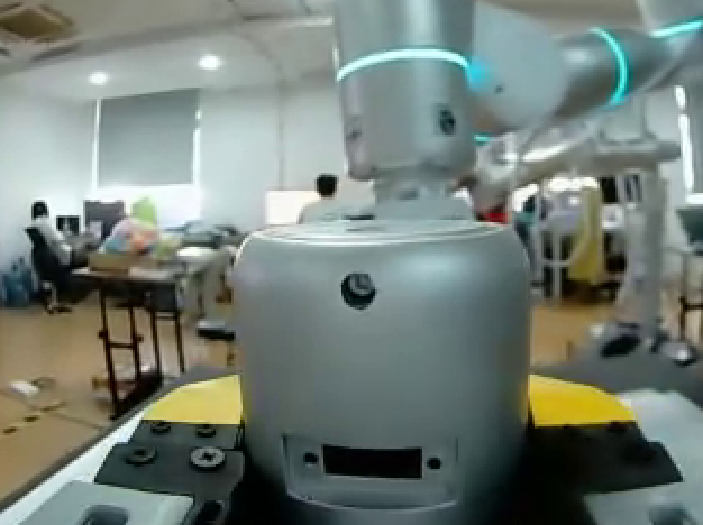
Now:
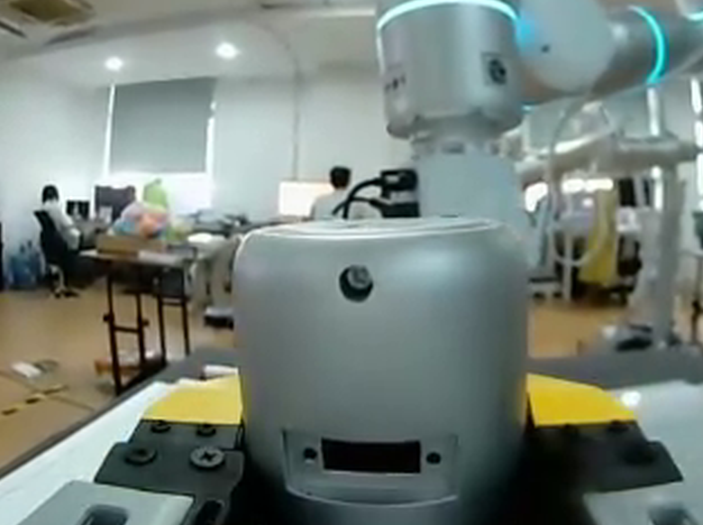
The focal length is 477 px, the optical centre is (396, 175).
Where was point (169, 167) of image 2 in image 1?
[157, 179]
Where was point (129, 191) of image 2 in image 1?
[118, 206]
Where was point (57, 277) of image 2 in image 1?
[50, 293]
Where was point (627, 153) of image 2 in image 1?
[607, 155]
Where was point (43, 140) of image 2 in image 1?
[31, 156]
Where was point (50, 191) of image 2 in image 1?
[40, 208]
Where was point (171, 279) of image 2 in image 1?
[163, 293]
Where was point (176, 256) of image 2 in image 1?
[167, 272]
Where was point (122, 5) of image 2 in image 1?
[105, 21]
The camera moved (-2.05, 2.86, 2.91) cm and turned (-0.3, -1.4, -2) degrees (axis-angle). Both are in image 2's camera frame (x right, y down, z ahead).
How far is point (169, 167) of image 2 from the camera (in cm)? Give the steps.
Same point in image 1: (157, 179)
Lens distortion: too large to triangulate
Depth by eye ≈ 468.1 cm
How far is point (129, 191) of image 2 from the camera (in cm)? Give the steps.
Same point in image 1: (118, 206)
Lens distortion: too large to triangulate
Depth by eye ≈ 460.8 cm
